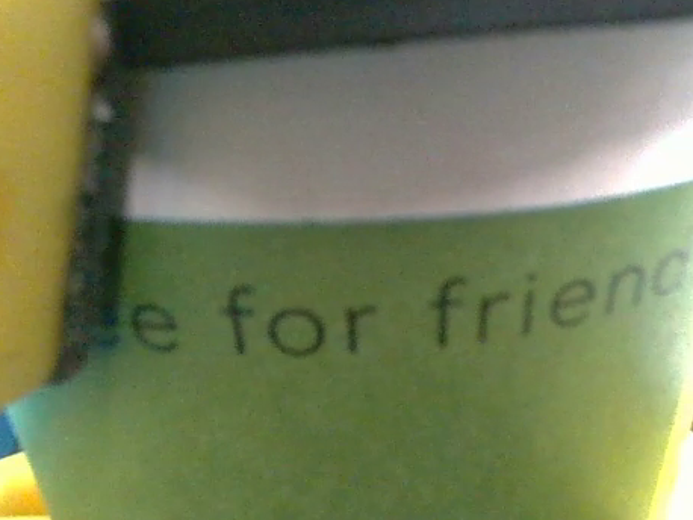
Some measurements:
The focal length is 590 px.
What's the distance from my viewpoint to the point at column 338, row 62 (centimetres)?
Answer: 3.8 cm
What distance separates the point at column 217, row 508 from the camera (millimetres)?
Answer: 51 mm
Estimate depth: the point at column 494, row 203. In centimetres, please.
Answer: 4.1 cm
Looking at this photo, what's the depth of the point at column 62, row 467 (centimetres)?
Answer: 5.4 cm
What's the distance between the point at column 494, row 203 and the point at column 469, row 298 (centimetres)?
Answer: 0.7 cm
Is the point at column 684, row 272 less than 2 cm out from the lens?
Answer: No
